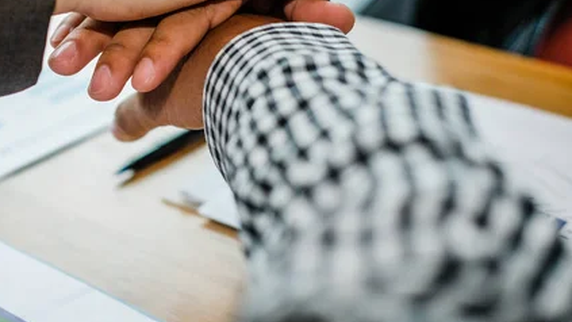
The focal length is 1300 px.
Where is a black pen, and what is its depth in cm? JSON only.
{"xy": [158, 153], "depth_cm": 88.6}
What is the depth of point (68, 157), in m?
0.89
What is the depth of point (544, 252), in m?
0.56
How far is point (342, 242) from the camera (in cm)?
56.6
